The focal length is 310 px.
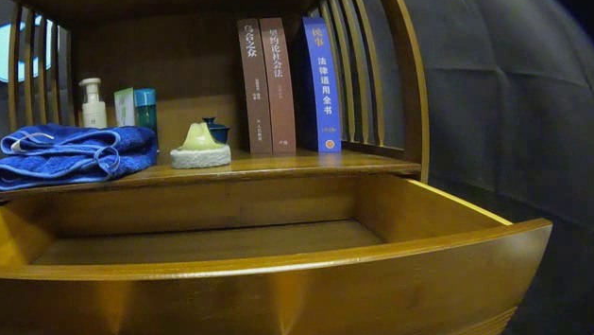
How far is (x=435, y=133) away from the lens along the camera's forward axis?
2.986ft

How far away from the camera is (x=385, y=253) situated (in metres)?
0.136

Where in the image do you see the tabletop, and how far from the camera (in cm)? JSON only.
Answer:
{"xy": [270, 166], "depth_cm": 33.9}

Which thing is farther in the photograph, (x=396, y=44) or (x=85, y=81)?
(x=85, y=81)

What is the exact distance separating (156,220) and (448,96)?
89.6cm

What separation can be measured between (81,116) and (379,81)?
560 mm

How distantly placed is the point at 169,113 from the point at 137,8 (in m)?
0.281

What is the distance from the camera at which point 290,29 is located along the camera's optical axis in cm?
64.6

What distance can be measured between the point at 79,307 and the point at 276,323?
0.089 meters

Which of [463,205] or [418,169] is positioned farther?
[418,169]

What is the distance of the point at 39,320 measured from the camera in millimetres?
87

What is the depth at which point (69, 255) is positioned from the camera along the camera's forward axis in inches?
11.56

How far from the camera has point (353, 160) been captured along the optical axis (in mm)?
386

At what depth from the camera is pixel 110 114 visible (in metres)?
0.559

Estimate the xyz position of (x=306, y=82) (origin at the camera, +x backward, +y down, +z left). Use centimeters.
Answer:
(-51.5, -16.5, -2.4)

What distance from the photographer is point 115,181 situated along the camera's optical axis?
26.4 cm

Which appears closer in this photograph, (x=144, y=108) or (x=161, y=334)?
(x=161, y=334)

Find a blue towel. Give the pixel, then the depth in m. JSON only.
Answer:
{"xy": [73, 154], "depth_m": 0.259}

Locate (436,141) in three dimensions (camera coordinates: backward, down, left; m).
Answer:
(-0.908, -0.111, -0.449)
